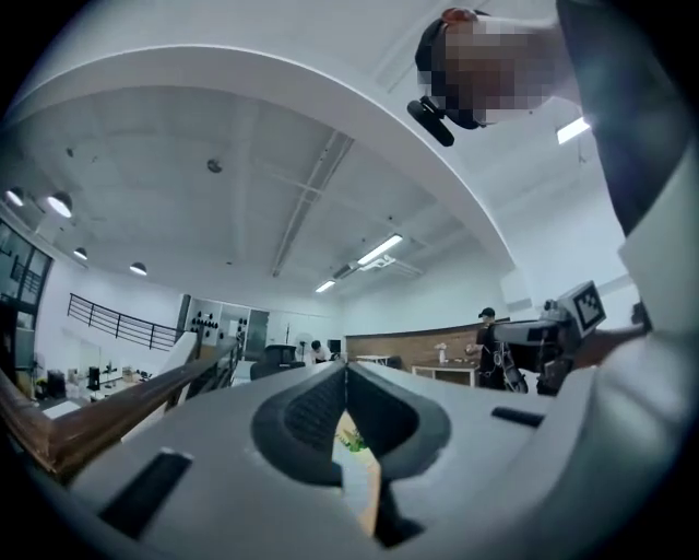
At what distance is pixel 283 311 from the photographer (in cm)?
534.3

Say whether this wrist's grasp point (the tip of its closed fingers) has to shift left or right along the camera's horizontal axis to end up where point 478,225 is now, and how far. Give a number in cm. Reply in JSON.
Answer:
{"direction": "right", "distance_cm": 120.1}

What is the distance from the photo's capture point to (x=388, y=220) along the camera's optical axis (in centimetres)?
300.7

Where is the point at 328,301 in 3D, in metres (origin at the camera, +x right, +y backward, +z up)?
(-0.746, -6.137, -0.803)

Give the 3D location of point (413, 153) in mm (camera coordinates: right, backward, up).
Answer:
(370, -765, 716)

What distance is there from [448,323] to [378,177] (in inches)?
121.51

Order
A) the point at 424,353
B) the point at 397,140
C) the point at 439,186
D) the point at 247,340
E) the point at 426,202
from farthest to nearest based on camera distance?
the point at 247,340
the point at 424,353
the point at 426,202
the point at 439,186
the point at 397,140

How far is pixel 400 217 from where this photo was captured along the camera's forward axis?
2890 millimetres

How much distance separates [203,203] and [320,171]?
242.5cm

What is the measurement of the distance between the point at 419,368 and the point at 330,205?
3.407 meters

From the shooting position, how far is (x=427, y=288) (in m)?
3.644

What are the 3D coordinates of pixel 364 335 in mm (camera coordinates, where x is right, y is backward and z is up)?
(539, -5313, -1840)

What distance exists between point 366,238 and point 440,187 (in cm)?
265.5

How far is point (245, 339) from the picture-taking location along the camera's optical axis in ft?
16.033

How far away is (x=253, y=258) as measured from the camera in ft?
14.698

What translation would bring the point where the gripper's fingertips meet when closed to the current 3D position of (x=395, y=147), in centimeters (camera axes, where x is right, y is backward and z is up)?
(25.5, -63.5, 78.5)

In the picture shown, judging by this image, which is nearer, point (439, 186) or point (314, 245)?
point (439, 186)

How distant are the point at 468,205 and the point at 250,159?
8.791 ft

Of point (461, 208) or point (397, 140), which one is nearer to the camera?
point (397, 140)

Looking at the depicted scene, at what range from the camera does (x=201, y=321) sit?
464.1 cm

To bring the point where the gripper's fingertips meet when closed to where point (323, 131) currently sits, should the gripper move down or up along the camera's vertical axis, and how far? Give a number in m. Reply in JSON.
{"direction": "up", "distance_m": 1.837}

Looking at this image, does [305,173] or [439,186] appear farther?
[305,173]

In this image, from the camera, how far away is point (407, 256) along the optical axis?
397.9 centimetres

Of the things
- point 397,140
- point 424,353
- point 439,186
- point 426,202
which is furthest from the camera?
point 424,353

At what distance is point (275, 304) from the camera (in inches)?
208.16

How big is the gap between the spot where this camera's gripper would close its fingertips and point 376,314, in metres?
4.966

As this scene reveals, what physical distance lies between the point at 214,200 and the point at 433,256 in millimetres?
4734
